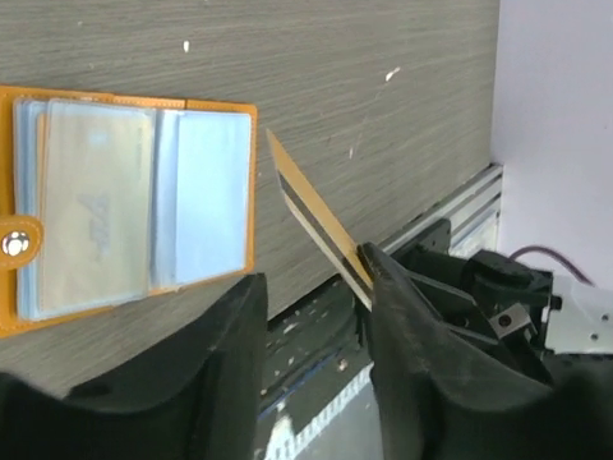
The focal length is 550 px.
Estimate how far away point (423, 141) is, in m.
0.564
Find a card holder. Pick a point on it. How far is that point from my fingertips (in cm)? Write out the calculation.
Where the fingertips would meet: pixel (313, 285), depth ≈ 14.9 cm
Card holder: pixel (199, 228), depth ≈ 30.6 cm
Ahead = object depth - fingertip depth = 30.6 - 14.9 = 15.7 cm
Right of the fingertips ≈ -6.6 cm
Down from the fingertips ≈ -1.2 cm
Distance = √(ahead² + right² + down²) = √(15.7² + (-6.6)² + (-1.2)²) = 17.1 cm
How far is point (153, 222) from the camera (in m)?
0.279
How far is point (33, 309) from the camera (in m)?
0.234
